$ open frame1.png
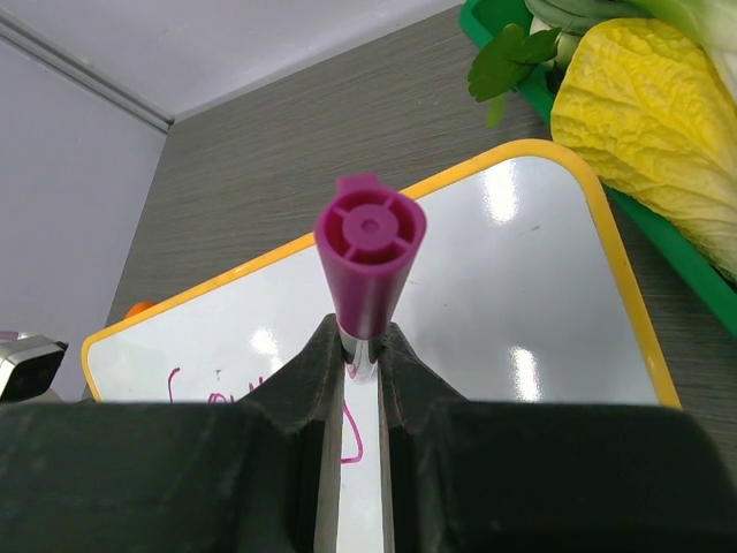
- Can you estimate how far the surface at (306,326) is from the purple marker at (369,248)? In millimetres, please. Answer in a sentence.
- distance from the purple marker at (369,248) to the surface at (306,326) is roughly 159 mm
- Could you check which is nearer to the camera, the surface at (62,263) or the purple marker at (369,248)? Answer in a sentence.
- Between the surface at (62,263) and the purple marker at (369,248), the lens is nearest to the purple marker at (369,248).
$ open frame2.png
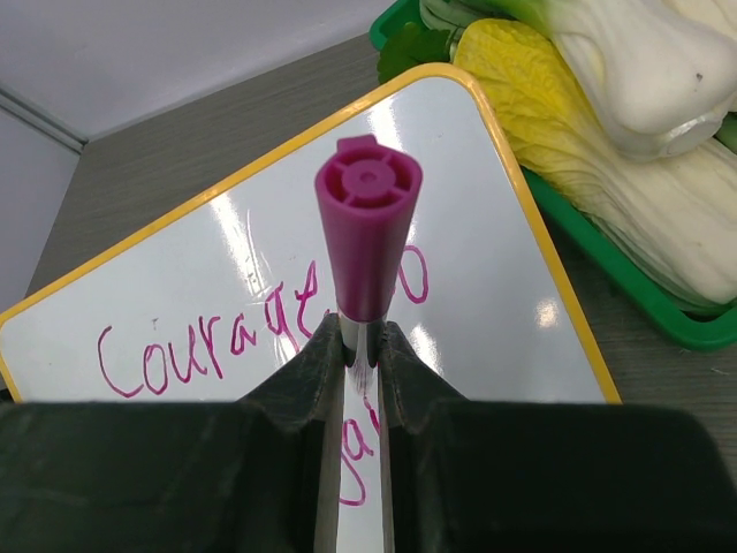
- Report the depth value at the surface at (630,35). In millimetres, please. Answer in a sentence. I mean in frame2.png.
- The z-distance from the camera to the surface at (630,35) is 193 mm.
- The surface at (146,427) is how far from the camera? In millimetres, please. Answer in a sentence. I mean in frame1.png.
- The surface at (146,427) has a depth from the camera of 33 mm.
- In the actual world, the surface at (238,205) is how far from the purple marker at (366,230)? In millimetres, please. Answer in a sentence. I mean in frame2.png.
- The straight-line distance between the surface at (238,205) and the purple marker at (366,230) is 184 mm.
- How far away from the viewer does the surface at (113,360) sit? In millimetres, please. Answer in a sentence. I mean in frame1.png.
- Looking through the camera, the surface at (113,360) is about 299 mm away.
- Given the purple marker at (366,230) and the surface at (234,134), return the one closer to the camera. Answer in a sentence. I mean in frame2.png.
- Of the purple marker at (366,230) and the surface at (234,134), the shallower in depth is the purple marker at (366,230).
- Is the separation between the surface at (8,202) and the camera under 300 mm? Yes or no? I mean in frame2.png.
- No.
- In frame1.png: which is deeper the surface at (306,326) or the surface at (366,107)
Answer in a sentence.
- In terms of distance to the camera, between the surface at (306,326) and the surface at (366,107) the larger belongs to the surface at (366,107).
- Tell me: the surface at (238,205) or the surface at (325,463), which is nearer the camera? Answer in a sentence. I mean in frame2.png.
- Between the surface at (238,205) and the surface at (325,463), the lens is nearest to the surface at (325,463).
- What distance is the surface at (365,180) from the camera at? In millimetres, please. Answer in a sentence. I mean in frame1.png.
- The range from the camera to the surface at (365,180) is 62 mm.
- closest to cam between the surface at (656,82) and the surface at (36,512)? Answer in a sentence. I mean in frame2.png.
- Comparing the surface at (656,82) with the surface at (36,512), the nearer to the camera is the surface at (36,512).
